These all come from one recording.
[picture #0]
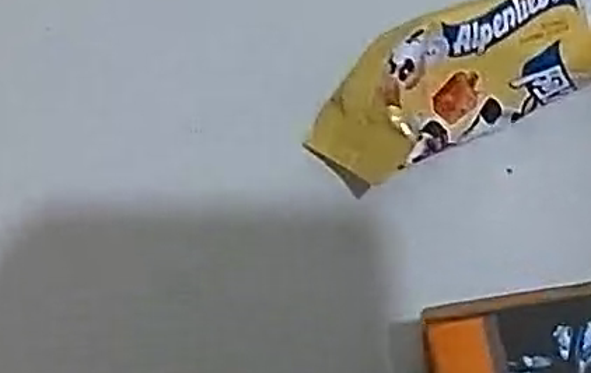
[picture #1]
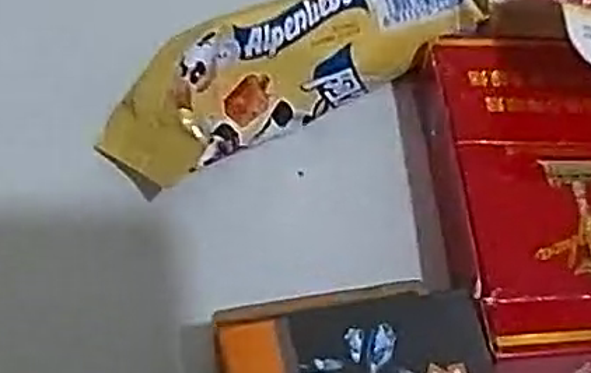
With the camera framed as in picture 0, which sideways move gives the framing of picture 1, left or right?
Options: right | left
right
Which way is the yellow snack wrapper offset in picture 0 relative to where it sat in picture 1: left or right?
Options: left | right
right
